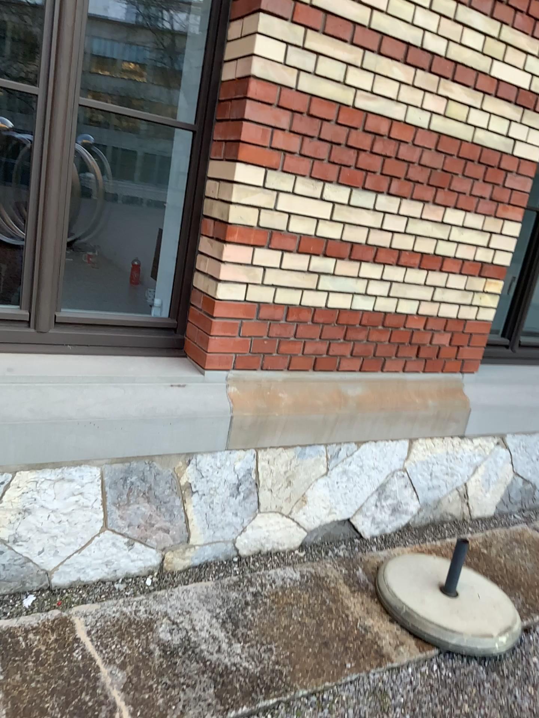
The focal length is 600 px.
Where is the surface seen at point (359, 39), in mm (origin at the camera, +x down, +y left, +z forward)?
(-1162, -338, 2217)

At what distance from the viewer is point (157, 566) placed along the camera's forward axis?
2.38 meters

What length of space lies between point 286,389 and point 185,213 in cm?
83

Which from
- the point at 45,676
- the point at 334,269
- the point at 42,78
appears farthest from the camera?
the point at 334,269

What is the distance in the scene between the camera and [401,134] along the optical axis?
2.41 m

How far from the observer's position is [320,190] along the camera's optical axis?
2.31 m

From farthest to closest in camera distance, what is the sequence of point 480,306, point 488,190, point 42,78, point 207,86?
point 480,306, point 488,190, point 207,86, point 42,78

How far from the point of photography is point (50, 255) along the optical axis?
212 centimetres

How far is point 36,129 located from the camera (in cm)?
202

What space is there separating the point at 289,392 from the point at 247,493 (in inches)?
18.0

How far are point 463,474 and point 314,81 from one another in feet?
6.89

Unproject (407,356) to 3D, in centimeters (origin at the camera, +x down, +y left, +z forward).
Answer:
(2, -65, 281)

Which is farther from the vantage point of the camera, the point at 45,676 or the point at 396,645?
the point at 396,645

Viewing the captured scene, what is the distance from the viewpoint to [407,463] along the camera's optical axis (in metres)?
2.93

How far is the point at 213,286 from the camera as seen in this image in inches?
91.2

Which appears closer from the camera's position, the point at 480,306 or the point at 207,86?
the point at 207,86

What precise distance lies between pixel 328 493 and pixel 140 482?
0.90 metres

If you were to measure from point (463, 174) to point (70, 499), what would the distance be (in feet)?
6.90

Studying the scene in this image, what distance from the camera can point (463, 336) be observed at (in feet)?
9.77

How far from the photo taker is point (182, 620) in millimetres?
2168

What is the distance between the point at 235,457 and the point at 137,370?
526 mm

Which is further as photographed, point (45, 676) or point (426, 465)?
point (426, 465)

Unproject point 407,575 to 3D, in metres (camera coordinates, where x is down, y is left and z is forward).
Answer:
(0.99, -0.61, 2.63)
